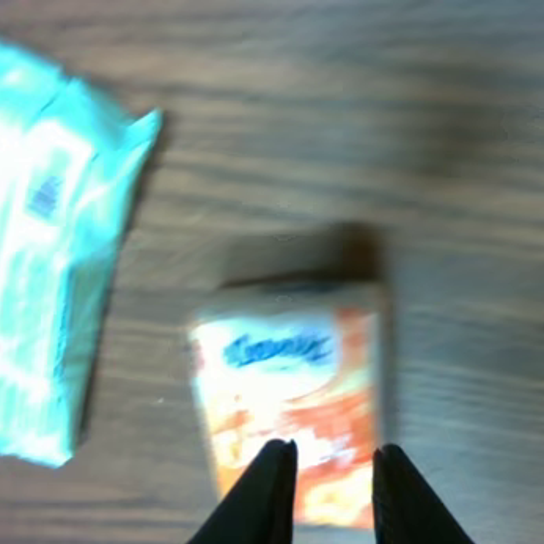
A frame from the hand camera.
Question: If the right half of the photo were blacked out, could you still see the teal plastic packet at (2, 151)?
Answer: Yes.

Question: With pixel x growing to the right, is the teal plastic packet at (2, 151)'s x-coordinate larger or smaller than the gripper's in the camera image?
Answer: Smaller.

